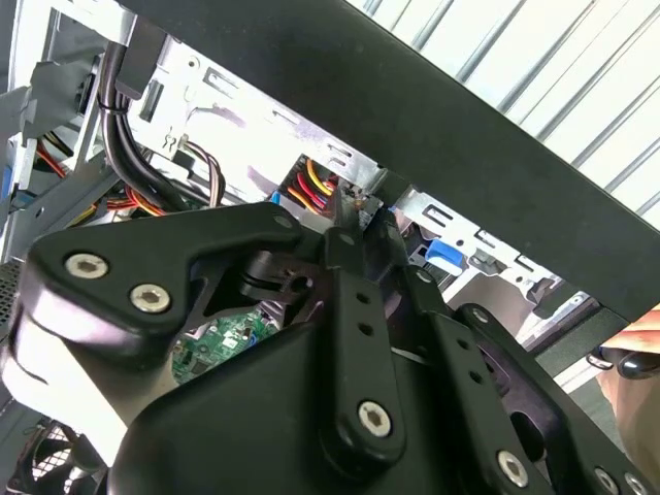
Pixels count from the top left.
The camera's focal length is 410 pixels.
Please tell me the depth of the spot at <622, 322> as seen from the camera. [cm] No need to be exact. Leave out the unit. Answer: 18
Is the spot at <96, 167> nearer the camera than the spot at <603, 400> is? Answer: yes
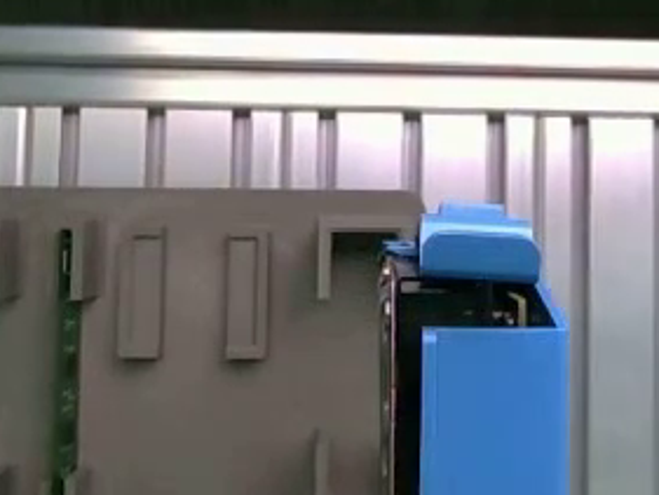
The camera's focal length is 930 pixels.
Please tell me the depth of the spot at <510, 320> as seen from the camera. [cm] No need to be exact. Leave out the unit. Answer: 13
